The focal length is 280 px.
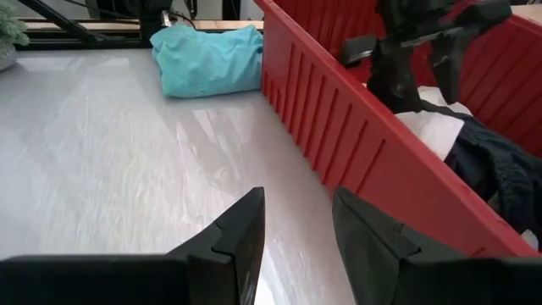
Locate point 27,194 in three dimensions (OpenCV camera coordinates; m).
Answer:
(-0.350, 0.057, 0.386)

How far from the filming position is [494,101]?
1.822ft

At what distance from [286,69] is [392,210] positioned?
289mm

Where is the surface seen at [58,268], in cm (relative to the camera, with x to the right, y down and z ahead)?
(-2.7, 1.5, 3.5)

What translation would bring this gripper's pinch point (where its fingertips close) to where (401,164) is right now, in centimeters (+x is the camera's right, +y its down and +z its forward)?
(10.8, -0.9, 14.4)

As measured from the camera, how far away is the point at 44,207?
377 mm

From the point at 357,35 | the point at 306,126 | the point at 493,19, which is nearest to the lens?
the point at 493,19

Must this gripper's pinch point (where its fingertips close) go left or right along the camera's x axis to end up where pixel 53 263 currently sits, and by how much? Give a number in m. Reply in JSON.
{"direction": "left", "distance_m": 0.038}

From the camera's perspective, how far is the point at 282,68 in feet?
1.59

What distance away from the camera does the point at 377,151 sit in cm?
28.2

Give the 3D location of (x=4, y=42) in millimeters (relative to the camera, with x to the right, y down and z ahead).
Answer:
(-527, -219, 535)

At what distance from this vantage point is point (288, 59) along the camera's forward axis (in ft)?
1.45

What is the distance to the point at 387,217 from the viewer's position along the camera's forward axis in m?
0.08

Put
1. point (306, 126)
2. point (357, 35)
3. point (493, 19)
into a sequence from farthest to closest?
point (357, 35)
point (306, 126)
point (493, 19)

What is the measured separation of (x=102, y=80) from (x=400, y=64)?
1.921 feet

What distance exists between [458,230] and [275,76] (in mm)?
402

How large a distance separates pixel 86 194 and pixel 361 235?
0.44 m

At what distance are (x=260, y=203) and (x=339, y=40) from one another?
64.1cm

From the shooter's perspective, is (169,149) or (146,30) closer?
(169,149)

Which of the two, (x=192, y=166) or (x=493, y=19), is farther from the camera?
(x=192, y=166)

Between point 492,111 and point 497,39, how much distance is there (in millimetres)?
140

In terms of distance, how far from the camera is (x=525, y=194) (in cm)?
34.9

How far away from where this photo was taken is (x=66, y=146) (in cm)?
45.4

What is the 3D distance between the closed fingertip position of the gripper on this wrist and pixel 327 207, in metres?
0.36

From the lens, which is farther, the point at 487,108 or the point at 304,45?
the point at 487,108

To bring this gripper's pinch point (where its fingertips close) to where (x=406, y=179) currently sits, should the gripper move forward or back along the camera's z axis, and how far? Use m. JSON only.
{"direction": "forward", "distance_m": 0.144}

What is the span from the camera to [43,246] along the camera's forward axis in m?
0.34
